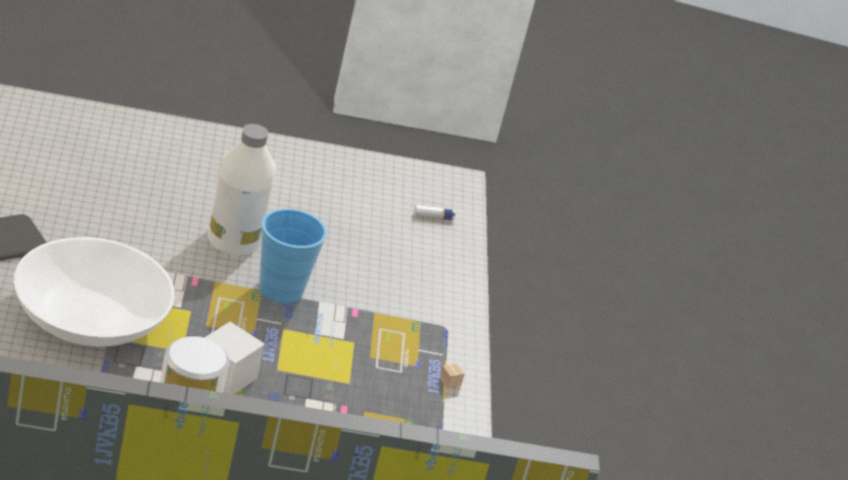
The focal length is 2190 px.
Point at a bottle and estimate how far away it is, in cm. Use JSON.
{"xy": [242, 194], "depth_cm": 254.3}
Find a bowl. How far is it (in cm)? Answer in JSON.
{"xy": [93, 291], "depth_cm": 247.3}
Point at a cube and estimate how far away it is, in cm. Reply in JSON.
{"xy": [452, 375], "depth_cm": 246.3}
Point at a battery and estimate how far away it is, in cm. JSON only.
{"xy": [434, 212], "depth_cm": 273.1}
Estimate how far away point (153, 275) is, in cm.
247.4
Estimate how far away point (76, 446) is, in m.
1.874
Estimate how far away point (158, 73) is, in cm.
442.6
